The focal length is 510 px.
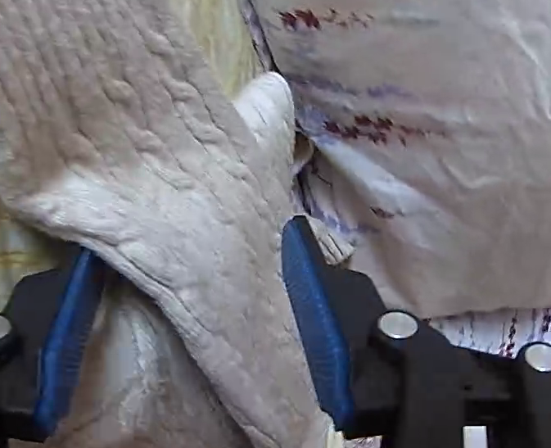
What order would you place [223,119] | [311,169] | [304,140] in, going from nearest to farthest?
1. [223,119]
2. [304,140]
3. [311,169]

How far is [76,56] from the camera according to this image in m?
0.104

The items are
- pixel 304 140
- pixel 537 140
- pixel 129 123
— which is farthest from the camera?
pixel 304 140

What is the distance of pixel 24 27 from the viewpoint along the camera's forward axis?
0.293ft

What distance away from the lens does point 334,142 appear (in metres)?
0.259

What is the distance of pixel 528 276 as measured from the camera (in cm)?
31.5

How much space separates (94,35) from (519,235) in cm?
25.4

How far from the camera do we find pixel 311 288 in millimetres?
99

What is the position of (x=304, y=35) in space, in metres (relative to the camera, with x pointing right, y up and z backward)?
(0.014, 0.081, -0.209)

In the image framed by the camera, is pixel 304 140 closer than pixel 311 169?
Yes

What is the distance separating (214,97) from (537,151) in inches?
6.23

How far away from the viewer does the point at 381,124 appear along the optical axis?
235 mm

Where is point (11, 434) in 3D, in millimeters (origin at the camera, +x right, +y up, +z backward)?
(-38, -35, -65)

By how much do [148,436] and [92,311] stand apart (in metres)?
0.052

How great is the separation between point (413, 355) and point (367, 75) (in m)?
0.160

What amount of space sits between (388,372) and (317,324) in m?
0.018

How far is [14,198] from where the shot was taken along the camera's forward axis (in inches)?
3.82

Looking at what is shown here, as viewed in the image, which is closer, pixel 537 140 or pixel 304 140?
pixel 537 140

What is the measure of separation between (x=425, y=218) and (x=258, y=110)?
0.125 metres

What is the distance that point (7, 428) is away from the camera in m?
0.064

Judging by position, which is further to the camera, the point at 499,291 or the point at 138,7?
the point at 499,291

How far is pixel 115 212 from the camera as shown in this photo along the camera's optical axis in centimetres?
11.5

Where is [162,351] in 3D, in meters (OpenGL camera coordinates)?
(-0.029, -0.035, -0.130)
